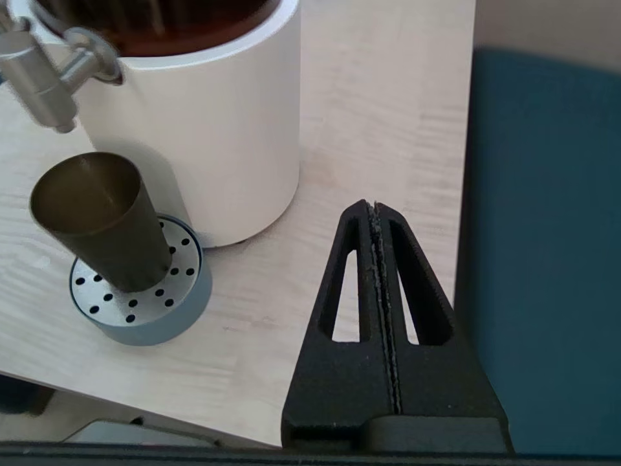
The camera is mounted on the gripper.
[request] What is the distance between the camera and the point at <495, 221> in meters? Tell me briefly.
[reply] Estimated at 0.864 metres.
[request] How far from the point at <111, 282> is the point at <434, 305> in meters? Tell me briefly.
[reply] My estimate is 0.345 metres.
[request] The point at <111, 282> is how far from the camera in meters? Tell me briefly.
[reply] About 0.372 metres.
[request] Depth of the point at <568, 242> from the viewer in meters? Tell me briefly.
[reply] Around 0.838 metres.
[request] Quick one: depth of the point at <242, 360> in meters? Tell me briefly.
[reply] I'd estimate 0.400 metres.
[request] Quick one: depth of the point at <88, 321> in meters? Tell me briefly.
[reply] I'd estimate 0.419 metres.
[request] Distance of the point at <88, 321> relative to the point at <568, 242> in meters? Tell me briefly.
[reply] Estimated: 0.874 metres.
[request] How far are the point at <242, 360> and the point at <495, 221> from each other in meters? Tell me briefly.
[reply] Close to 0.671 metres.
